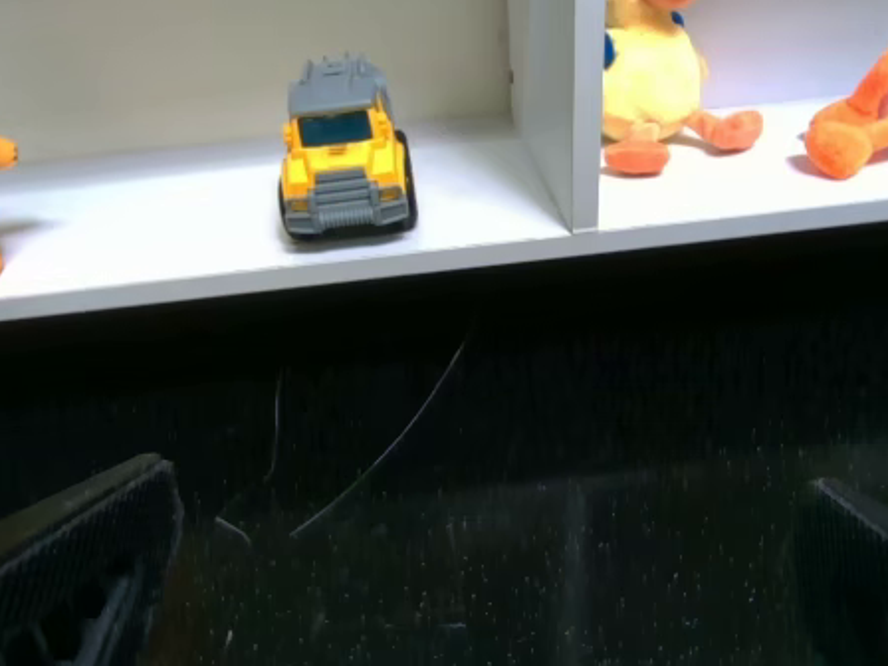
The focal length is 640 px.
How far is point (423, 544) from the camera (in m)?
0.271
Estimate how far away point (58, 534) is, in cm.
7.5
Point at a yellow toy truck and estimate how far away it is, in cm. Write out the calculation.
Position in the image: (343, 191)
Edge pixels: (289, 151), (405, 141)
Size in the image = √((405 - 289)² + (151 - 141)²) = 116 px
Physical size ≈ 5.3 cm
Depth = focal length × physical size / size in the image = 640 × 5.3 / 116 = 29.2 cm
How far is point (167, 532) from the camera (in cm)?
9.9
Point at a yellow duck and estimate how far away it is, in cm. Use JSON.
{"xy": [657, 70], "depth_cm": 34.1}
